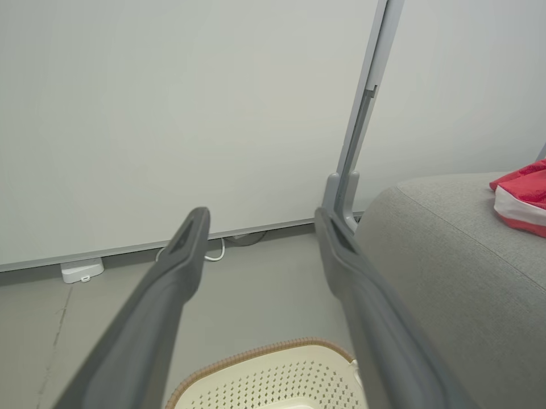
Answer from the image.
[INFO] point (199, 65) distance from lens (centimeters): 56.5
[INFO] point (38, 47) z distance from camera (centimeters): 44.9
[INFO] range to point (505, 382) (centimeters): 37.6
[INFO] farther one between point (84, 84) and point (277, 306): point (277, 306)
[INFO] measured depth of point (24, 34) (centimeters): 43.3
